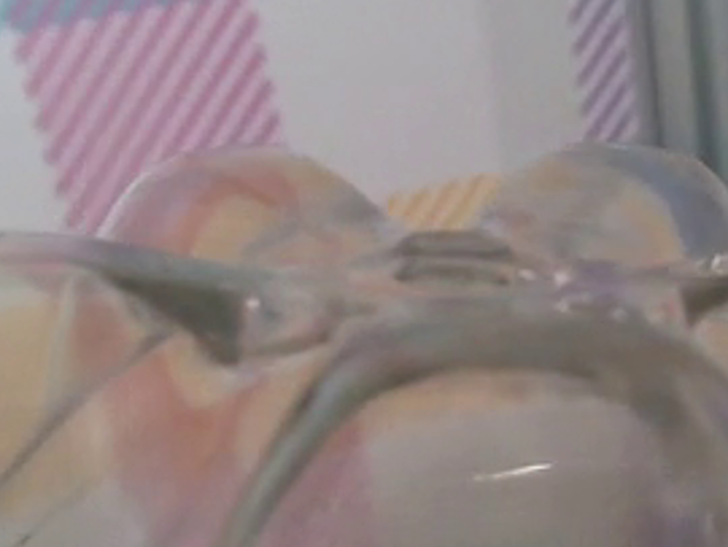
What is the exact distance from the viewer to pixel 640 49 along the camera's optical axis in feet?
1.454

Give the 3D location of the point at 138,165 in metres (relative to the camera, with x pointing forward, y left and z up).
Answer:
(0.418, 0.086, 0.040)

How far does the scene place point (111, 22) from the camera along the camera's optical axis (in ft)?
1.333

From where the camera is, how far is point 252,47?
41.9cm

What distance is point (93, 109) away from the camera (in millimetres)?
411

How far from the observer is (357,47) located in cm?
42.7

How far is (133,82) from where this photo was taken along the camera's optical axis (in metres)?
0.412

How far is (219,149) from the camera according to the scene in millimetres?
423

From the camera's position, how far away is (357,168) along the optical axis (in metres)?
0.437

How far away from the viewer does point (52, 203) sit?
41.4 centimetres
